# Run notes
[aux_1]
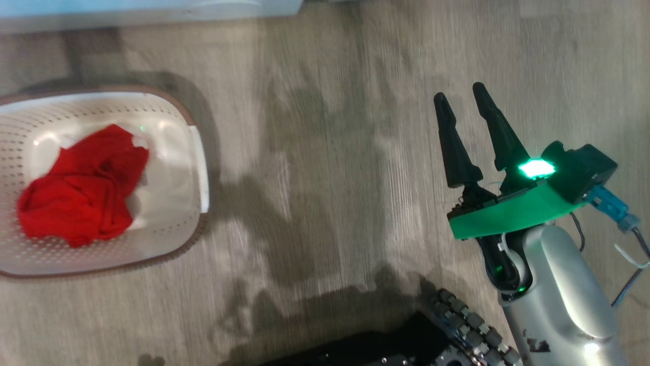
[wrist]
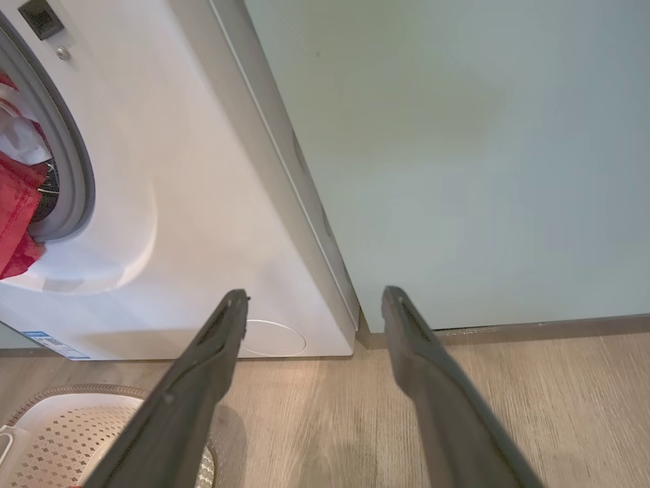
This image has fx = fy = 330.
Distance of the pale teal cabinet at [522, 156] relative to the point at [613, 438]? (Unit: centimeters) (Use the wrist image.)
34.6 centimeters
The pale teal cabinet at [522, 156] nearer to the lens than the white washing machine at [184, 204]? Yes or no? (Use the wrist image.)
yes
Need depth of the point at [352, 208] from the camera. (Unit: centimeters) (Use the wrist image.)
27.2 centimeters
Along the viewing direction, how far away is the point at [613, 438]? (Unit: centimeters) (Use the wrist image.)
35.6 centimeters
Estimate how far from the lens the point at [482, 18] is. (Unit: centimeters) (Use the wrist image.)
17.0 centimeters
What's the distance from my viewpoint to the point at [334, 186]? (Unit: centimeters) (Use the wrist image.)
25.7 centimeters
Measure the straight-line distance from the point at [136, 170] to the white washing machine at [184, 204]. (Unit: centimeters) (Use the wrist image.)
5.0 centimeters
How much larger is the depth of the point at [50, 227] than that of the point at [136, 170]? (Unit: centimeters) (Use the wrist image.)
7.8 centimeters
